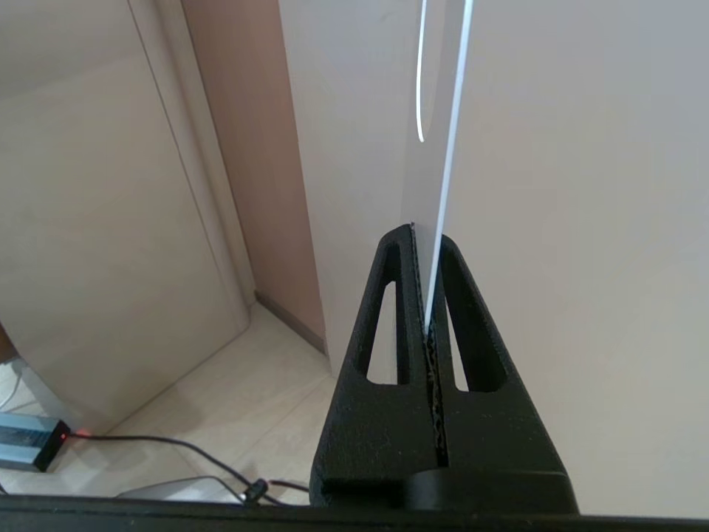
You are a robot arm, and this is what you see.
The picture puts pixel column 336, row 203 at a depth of 68.8 centimetres.
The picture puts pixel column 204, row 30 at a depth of 77.6 centimetres.
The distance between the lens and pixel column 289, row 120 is 72.8 centimetres.
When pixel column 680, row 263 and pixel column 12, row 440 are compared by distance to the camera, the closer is pixel column 680, row 263.
